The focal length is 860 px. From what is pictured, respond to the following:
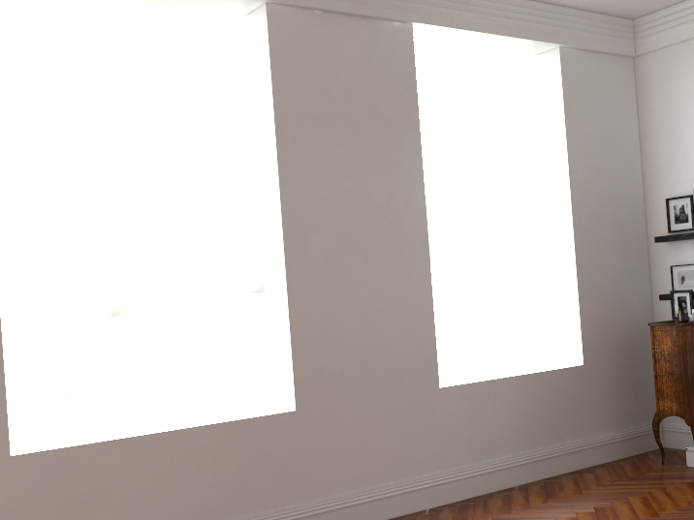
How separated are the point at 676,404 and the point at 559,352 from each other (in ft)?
3.47

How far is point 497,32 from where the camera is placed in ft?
23.2

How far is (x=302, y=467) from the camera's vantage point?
5765 millimetres

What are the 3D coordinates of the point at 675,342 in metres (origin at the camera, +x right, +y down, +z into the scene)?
(2.71, 0.68, 7.10)

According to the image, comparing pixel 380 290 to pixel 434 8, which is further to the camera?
pixel 434 8

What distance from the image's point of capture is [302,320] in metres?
5.86

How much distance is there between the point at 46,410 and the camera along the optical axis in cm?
1887

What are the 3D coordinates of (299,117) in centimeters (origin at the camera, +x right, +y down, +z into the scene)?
(-33, -98, 597)

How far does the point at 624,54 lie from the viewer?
799 centimetres

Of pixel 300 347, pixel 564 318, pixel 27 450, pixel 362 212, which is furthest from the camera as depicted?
pixel 564 318

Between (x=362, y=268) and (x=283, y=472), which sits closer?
(x=283, y=472)

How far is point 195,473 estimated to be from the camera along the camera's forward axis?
5.33m

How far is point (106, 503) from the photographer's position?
5.00m

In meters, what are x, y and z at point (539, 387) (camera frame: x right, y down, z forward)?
(1.59, 1.06, 7.10)

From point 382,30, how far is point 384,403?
2.75 m

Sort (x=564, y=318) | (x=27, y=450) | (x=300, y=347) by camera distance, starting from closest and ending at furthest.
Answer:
1. (x=27, y=450)
2. (x=300, y=347)
3. (x=564, y=318)

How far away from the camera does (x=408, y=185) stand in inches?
255

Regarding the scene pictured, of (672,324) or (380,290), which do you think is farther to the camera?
(672,324)

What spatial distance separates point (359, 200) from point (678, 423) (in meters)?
3.87

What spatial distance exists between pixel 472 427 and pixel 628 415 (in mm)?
1892

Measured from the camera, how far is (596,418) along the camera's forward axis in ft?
24.5

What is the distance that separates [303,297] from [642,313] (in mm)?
3653

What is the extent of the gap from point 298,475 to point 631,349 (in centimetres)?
363
